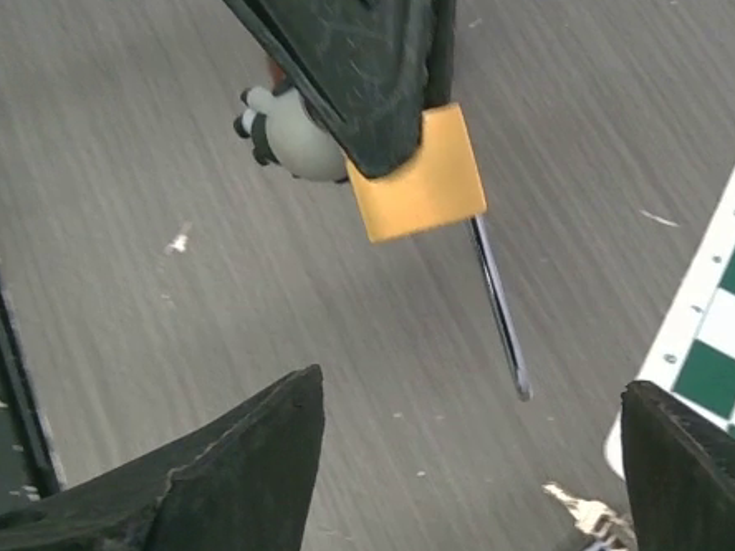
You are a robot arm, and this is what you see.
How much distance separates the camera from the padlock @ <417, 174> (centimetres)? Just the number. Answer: 16.5
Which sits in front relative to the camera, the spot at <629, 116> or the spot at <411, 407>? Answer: spot at <411, 407>
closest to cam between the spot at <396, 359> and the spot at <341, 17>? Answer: spot at <341, 17>
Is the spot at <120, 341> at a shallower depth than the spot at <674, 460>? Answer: nope
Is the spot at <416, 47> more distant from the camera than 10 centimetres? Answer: yep
